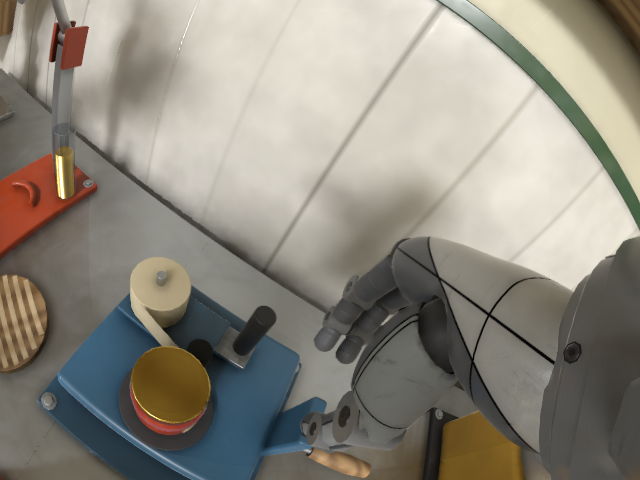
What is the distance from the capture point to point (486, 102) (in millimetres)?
291

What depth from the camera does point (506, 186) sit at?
1.107 ft

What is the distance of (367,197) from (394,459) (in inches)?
16.18

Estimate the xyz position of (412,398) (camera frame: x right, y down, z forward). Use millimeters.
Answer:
(28, 48, 77)

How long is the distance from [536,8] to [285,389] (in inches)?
21.45

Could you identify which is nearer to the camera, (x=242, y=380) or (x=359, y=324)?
(x=359, y=324)

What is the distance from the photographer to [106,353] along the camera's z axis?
227 millimetres

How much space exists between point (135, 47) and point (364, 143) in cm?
42.9

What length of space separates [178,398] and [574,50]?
1.771 feet

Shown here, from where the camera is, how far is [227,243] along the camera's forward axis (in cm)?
53.6

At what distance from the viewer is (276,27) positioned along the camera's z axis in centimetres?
30.9

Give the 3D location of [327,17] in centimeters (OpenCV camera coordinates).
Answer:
(0.9, -27.1, 28.8)

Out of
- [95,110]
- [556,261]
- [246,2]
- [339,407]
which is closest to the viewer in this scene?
[339,407]

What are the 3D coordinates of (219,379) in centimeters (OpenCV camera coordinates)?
(-10.7, 14.9, 27.7)

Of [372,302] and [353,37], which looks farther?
[353,37]

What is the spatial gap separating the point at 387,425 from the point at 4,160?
2.318ft

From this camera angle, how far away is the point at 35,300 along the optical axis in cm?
24.5

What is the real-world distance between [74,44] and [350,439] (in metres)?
0.490

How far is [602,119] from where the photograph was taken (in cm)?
23.7

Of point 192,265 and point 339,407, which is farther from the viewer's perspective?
point 192,265

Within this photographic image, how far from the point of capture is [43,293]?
0.266 m

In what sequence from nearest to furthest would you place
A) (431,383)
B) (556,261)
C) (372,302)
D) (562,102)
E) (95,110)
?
(431,383) → (372,302) → (562,102) → (556,261) → (95,110)

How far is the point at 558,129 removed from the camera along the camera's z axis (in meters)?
0.272
